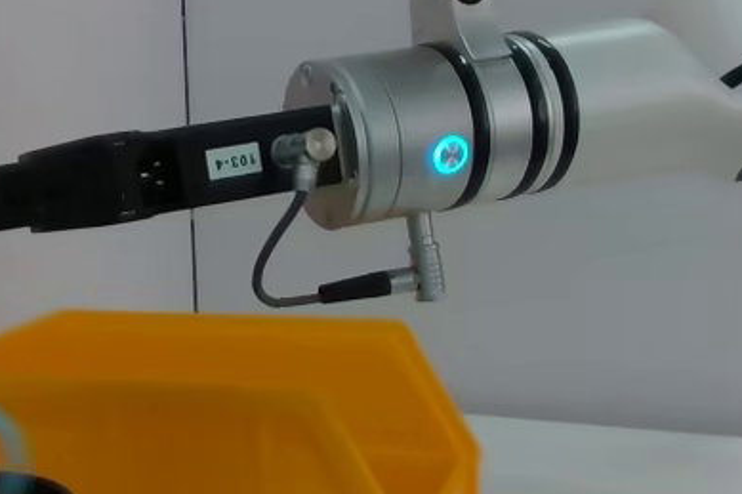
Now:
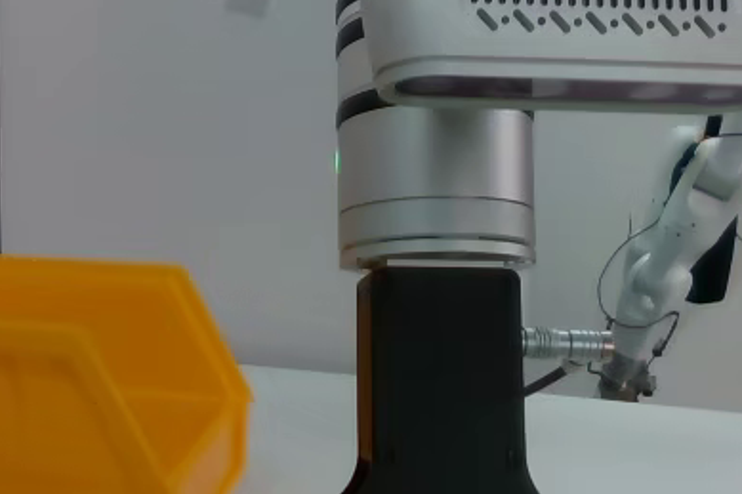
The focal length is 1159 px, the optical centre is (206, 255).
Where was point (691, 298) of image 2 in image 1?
out of view
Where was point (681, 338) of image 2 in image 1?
out of view
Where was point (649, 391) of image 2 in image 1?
out of view
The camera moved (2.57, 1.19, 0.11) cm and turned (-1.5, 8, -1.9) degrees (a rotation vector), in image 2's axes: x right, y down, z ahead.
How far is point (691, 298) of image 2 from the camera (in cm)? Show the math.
Same point in image 1: out of view, so can't triangulate
Depth by eye ≈ 204.1 cm
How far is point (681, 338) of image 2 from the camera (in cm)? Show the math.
Same point in image 1: out of view, so can't triangulate
Depth by eye ≈ 234.5 cm
